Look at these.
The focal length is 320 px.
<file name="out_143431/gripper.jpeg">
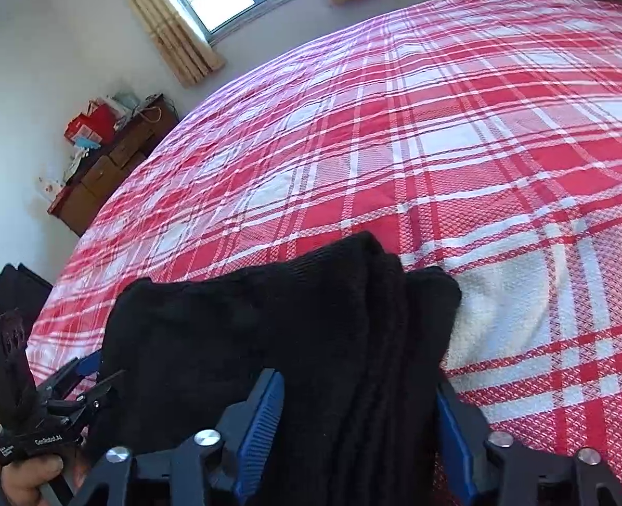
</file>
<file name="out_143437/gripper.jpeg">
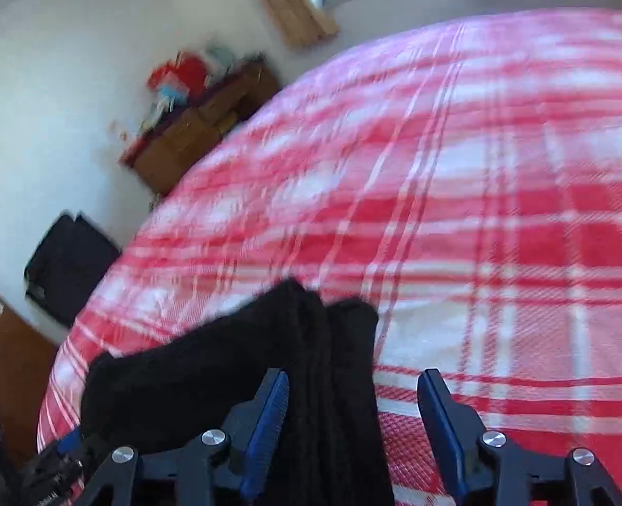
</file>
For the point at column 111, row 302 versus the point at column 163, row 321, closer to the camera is the point at column 163, row 321.
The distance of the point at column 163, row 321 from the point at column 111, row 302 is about 20.8 cm.
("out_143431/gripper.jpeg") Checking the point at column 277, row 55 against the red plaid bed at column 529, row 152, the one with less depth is the red plaid bed at column 529, row 152.
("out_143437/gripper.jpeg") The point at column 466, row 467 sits 5.6 cm from the camera.
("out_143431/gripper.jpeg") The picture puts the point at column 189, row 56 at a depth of 198.2 cm.
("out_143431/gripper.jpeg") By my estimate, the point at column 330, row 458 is 8.9 cm from the camera.
